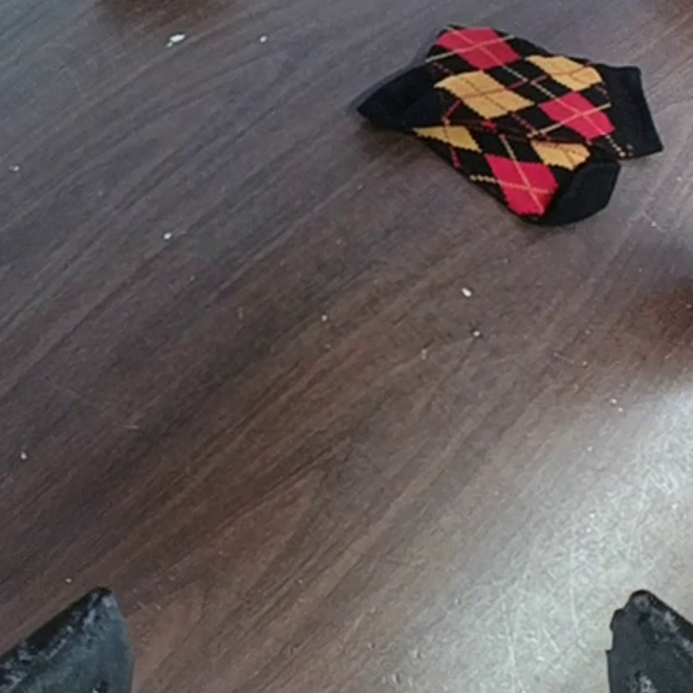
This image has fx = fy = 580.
Relative to the gripper, the argyle sock at <534, 125> is on the right.
The argyle sock at <534, 125> lies ahead of the gripper tips, along the gripper axis, by 27.0 centimetres.
According to the wrist camera, the argyle sock at <534, 125> sits relative to the claw's center line at 6.7 centimetres up.
